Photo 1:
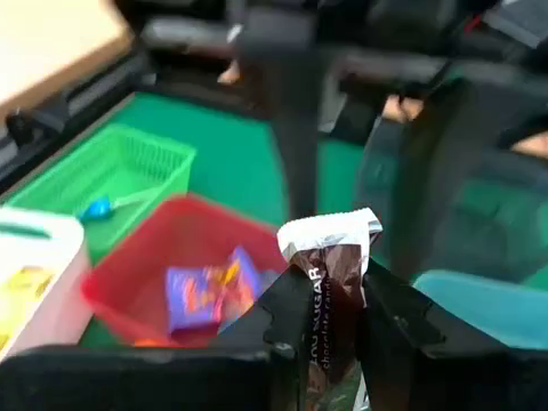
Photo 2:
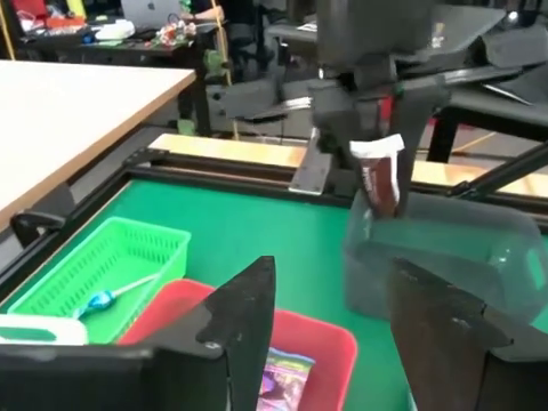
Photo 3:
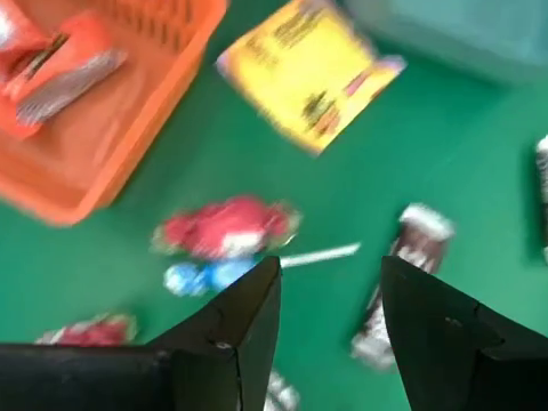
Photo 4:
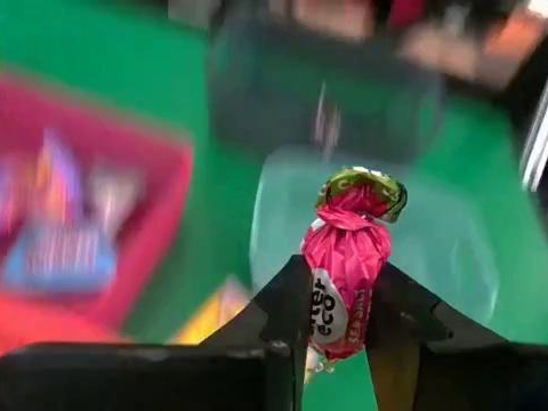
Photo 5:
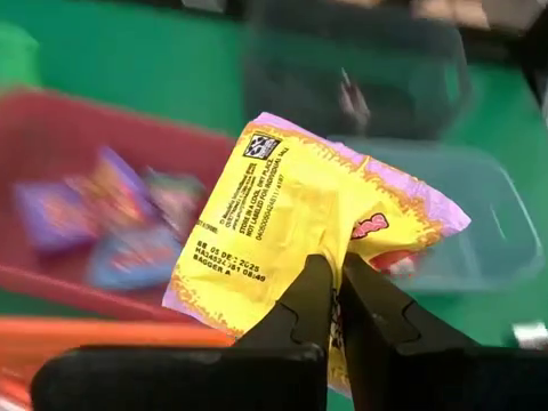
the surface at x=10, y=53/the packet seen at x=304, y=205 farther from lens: the surface at x=10, y=53
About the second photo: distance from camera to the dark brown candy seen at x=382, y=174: 223mm
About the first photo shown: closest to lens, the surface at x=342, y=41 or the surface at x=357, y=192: the surface at x=342, y=41
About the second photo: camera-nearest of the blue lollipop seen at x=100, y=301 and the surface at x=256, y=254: the blue lollipop seen at x=100, y=301
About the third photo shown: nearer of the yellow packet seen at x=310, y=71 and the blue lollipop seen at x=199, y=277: the blue lollipop
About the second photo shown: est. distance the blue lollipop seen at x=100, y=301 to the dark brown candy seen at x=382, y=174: 331mm
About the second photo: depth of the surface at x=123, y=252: 465mm
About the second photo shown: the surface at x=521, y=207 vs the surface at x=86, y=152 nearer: the surface at x=521, y=207
